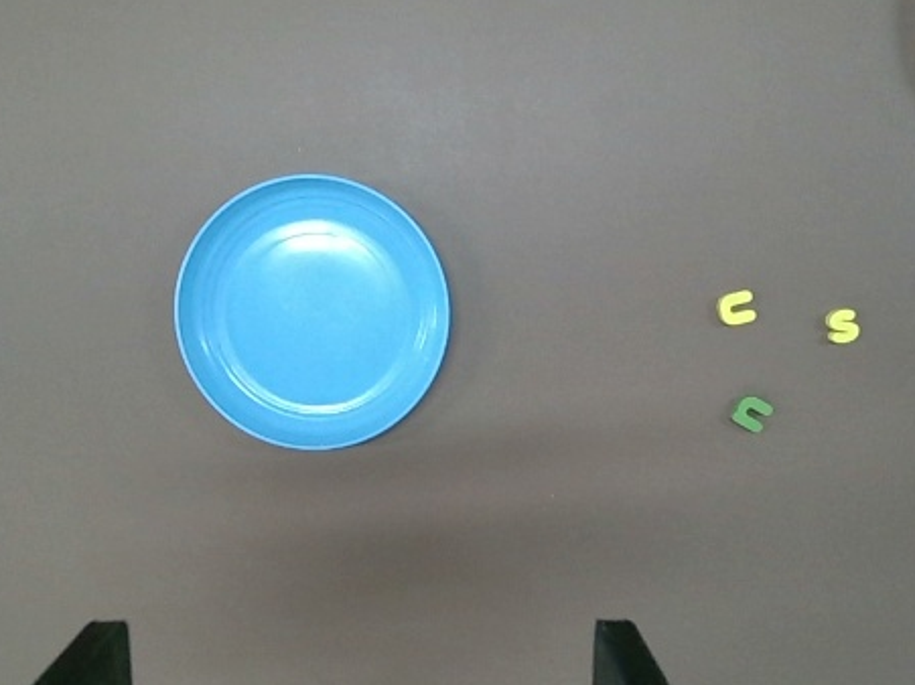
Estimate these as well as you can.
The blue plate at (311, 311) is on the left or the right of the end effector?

left

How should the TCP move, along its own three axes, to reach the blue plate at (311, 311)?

6.6 centimeters left, 4.8 centimeters up and 42.1 centimeters forward.

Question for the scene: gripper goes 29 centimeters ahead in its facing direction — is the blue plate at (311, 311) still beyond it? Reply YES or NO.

YES.

